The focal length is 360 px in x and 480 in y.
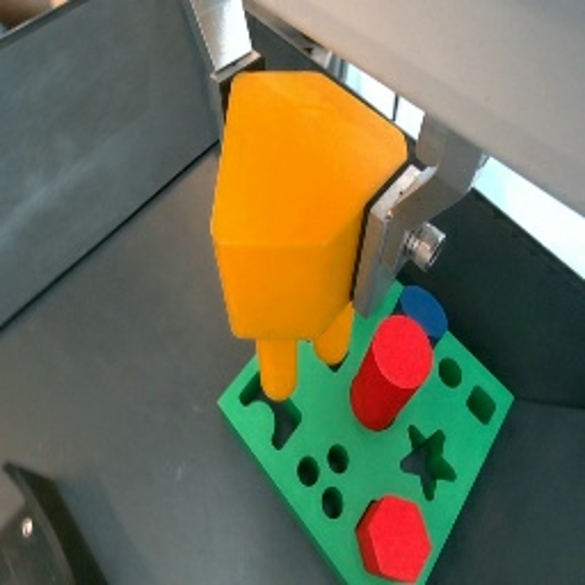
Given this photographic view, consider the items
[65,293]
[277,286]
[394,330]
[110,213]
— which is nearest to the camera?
[277,286]

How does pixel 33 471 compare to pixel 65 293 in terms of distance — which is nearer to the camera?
pixel 33 471

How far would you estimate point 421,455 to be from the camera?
0.404 metres

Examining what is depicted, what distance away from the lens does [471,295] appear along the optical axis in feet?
1.346

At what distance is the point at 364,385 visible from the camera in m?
0.327

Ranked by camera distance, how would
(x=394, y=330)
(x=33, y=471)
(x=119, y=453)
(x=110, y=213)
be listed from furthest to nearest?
(x=110, y=213), (x=119, y=453), (x=33, y=471), (x=394, y=330)

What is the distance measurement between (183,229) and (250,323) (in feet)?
1.382

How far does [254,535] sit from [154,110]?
0.453m

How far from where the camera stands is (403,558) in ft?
0.925

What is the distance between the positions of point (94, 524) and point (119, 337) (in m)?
0.162

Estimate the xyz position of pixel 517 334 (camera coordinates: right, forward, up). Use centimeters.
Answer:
(25.5, 38.9, -3.5)

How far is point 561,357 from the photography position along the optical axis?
363 mm

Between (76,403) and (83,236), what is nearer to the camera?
(76,403)

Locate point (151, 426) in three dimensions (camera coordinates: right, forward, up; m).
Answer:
(-0.155, 0.412, -0.116)

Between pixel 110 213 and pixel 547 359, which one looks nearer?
pixel 547 359

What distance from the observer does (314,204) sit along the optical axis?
0.105 metres

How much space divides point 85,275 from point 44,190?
9.5cm

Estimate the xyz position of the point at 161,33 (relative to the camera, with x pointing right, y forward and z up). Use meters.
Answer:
(-0.185, 0.525, 0.289)

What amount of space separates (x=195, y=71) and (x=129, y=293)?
281mm

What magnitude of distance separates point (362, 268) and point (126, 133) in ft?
1.609

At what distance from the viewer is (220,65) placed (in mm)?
134

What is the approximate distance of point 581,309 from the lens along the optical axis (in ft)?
1.086

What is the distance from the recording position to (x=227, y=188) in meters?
0.105
